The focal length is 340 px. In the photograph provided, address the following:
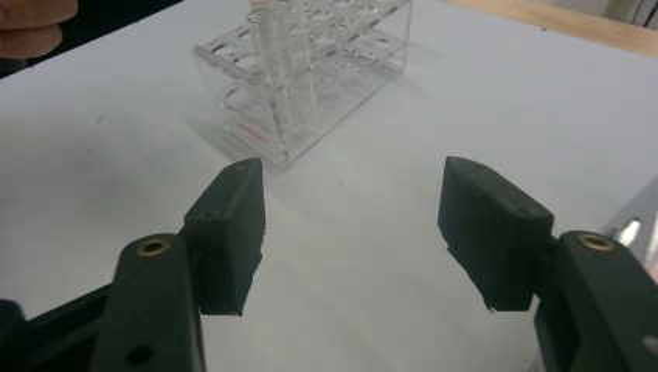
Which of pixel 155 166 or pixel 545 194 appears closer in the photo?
pixel 545 194

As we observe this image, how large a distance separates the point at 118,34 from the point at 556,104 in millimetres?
471

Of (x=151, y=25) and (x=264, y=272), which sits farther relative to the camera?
(x=151, y=25)

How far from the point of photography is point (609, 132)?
0.252 m

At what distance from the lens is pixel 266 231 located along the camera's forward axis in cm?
22.1

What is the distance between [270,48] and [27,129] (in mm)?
259

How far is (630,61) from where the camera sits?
30.1 cm

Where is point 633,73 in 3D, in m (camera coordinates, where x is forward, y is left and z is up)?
(0.290, -0.265, 0.098)

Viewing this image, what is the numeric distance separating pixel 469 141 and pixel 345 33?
12.2 centimetres

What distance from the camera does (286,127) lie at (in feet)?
0.745

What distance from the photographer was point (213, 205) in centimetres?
7.9

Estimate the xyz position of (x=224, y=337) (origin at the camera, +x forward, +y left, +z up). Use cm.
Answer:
(18.3, 5.6, -8.2)

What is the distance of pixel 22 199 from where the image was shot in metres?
0.253

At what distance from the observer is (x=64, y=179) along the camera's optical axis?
26.3 centimetres

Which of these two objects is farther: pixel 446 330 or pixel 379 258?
pixel 379 258

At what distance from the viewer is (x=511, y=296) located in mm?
80

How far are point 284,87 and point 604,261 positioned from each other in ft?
0.586

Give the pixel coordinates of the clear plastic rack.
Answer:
(311, 70)
